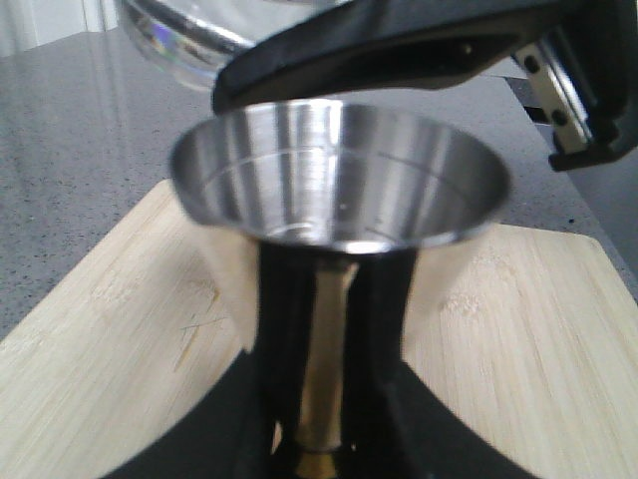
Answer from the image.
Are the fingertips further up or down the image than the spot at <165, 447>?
up
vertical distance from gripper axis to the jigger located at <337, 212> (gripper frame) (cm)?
up by 4.3 cm
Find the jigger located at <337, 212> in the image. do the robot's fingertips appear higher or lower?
lower
